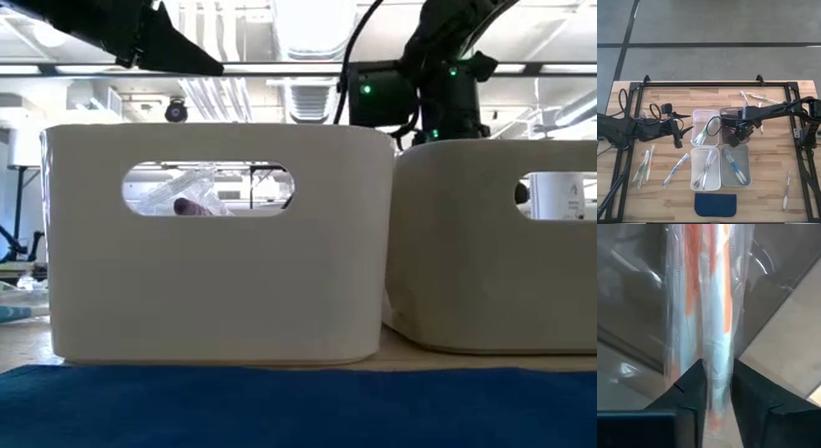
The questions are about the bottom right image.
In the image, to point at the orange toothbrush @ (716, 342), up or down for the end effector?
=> up
